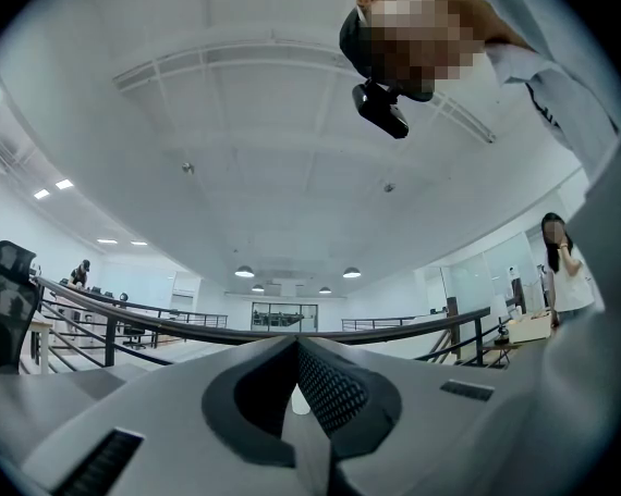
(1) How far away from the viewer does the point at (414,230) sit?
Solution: Its depth is about 379.2 cm.
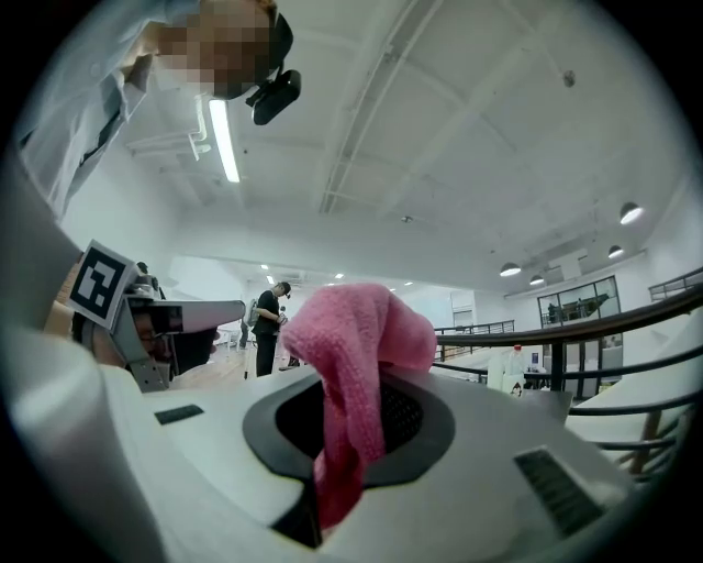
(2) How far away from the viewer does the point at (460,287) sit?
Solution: Its depth is about 423.9 cm.
